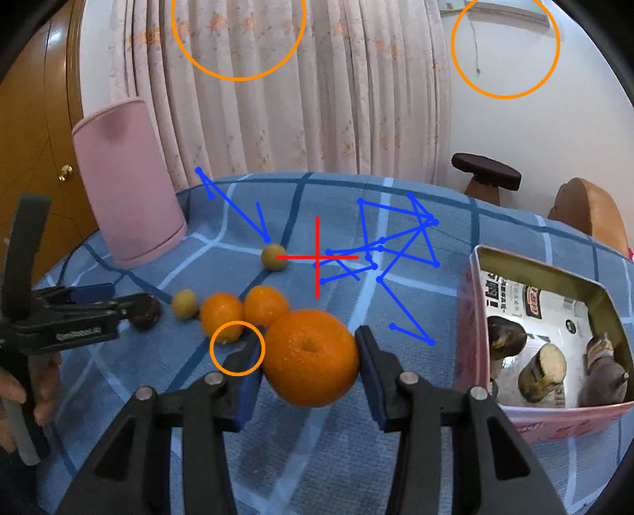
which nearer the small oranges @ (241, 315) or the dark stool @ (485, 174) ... the small oranges
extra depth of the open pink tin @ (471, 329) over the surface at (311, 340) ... 4 centimeters
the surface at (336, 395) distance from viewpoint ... 9 centimeters
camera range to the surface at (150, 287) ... 23 centimeters
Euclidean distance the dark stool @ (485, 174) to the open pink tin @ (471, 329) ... 186 centimeters
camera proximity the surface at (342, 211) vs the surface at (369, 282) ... the surface at (369, 282)
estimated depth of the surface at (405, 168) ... 165 centimeters
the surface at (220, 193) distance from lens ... 32 centimeters
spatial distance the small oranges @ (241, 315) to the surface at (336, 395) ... 10 centimeters
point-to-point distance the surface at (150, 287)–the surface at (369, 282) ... 24 centimeters
